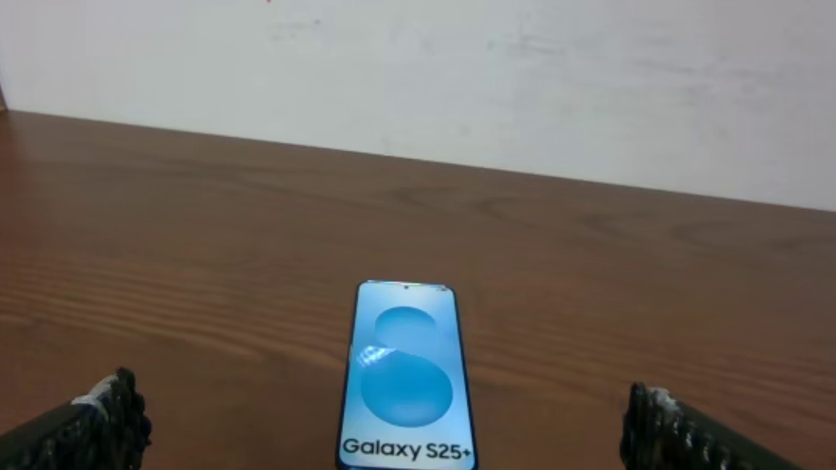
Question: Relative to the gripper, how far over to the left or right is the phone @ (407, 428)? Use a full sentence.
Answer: The left/right displacement of the phone relative to the tool tip is 1.1 cm right.

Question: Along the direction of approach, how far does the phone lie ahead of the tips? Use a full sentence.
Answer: Counting only the direction the gripper points, the phone is ahead of the jaw tips by 13.4 cm.

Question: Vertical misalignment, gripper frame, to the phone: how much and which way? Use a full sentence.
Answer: In the gripper's frame, the phone sits relative to its pointing line, up or down, at 14.7 cm down.

